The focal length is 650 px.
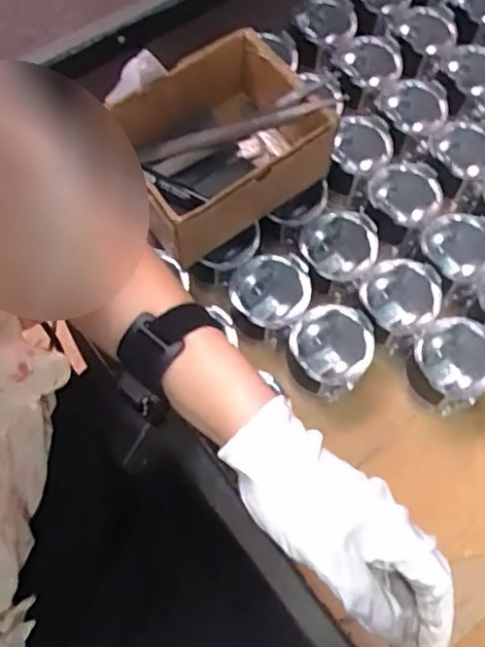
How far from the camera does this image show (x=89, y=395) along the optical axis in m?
0.405

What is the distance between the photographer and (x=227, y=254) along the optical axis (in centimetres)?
69.1

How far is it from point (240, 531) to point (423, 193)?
0.444 m

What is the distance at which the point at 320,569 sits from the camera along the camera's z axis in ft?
1.060

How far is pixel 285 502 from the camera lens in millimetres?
336

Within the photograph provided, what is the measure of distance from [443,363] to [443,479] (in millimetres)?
120

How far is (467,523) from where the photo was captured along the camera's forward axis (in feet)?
2.140

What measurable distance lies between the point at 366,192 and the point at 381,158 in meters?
0.046

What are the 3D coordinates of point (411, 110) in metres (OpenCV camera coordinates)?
(0.208, -0.262, 0.782)

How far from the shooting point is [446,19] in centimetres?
81.6

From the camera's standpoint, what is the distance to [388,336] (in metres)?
0.668

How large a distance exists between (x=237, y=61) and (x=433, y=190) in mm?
257

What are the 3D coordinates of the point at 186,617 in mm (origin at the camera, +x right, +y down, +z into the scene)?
(-39, 207, 464)

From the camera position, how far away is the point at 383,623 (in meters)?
0.341

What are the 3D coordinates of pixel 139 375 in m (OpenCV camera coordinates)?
(-0.062, 0.031, 0.395)

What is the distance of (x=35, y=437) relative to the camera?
1.125 ft

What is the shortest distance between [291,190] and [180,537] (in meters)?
0.361

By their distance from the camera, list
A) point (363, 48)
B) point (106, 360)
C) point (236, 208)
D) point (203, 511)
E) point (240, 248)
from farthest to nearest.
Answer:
point (363, 48)
point (240, 248)
point (236, 208)
point (203, 511)
point (106, 360)

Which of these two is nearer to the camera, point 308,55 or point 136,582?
point 136,582

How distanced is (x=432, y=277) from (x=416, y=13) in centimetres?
38.9

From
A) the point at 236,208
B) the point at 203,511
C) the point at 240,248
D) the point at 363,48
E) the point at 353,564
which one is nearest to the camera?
the point at 353,564

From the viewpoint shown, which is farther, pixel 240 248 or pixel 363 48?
pixel 363 48

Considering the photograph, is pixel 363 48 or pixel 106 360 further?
pixel 363 48
